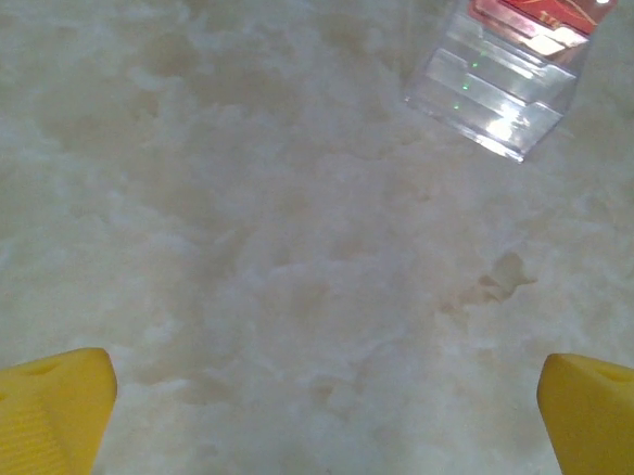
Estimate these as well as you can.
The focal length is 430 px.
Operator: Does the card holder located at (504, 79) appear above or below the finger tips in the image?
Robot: above
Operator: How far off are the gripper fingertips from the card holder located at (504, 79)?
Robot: 29.4 centimetres
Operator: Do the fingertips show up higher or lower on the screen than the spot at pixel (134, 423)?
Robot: higher
